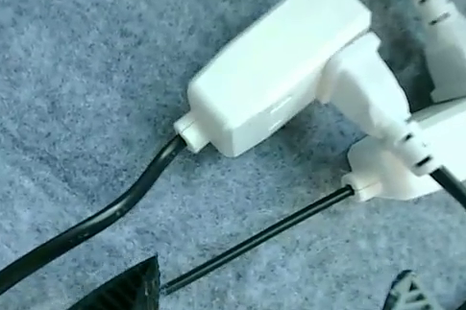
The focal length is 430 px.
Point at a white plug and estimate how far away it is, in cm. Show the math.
Position in the image: (259, 82)
Opposite edges: (186, 142), (357, 0)
Span in pixels = sqrt((357 - 186)^2 + (142 - 0)^2) = 222 px
Physical span ≈ 5.7 cm
Depth = focal length * physical span / span in pixels = 430 * 5.7 / 222 = 11.0 cm
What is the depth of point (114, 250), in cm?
14.0
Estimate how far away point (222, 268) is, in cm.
14.5
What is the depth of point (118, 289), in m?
0.112
